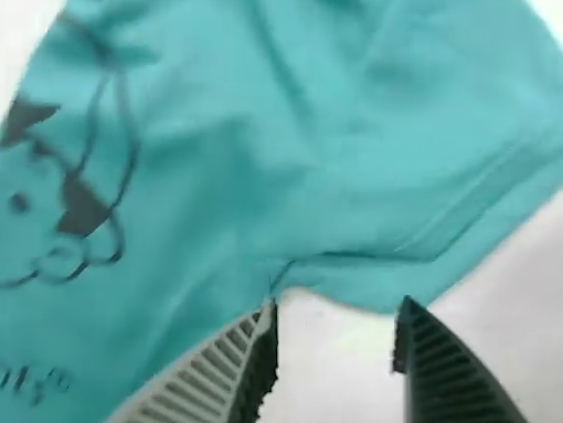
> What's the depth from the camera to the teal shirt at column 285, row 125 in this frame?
8.4 inches
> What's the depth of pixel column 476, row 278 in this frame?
8.2 inches
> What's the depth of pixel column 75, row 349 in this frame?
9.5 inches
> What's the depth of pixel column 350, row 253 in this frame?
8.5 inches
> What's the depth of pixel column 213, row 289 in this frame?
9.0 inches
